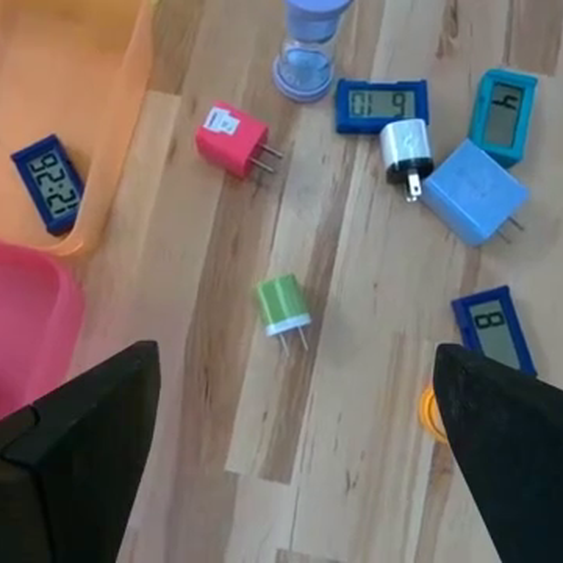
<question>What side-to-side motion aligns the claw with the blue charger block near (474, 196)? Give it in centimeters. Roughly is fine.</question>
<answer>13 centimeters right</answer>
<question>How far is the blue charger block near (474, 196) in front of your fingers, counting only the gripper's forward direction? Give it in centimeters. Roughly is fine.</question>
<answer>23 centimeters</answer>
